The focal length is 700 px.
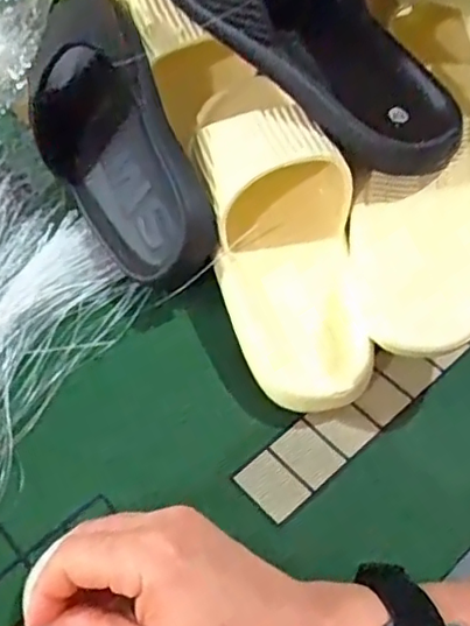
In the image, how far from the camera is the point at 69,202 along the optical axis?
54.7 cm

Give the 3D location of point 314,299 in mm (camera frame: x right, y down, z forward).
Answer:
(52, -9, 466)

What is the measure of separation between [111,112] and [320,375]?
24.0cm

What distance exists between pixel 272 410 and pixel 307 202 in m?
0.14

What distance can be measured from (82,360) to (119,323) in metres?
0.04

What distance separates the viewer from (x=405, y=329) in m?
0.43

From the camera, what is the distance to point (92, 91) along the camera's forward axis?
502mm

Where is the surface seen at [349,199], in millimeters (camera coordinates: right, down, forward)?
(75, -75, 470)

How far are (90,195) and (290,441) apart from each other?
0.24m

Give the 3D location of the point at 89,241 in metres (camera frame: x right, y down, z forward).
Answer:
(-0.109, -0.053, 0.521)

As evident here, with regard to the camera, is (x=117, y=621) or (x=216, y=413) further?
(x=216, y=413)

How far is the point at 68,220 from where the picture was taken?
531 millimetres

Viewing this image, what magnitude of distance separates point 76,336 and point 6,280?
0.07 m

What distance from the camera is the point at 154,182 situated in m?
0.49

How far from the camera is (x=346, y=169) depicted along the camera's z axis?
46.3cm

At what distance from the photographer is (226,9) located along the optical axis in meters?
0.49

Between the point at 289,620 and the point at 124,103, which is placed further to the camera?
the point at 124,103

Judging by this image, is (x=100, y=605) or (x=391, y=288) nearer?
(x=100, y=605)

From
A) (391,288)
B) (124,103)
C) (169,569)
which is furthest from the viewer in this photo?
(124,103)

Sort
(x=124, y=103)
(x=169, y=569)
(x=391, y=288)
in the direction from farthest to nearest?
(x=124, y=103)
(x=391, y=288)
(x=169, y=569)

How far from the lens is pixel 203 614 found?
0.27 metres

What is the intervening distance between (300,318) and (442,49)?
0.34 metres

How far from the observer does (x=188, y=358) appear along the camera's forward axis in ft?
1.58
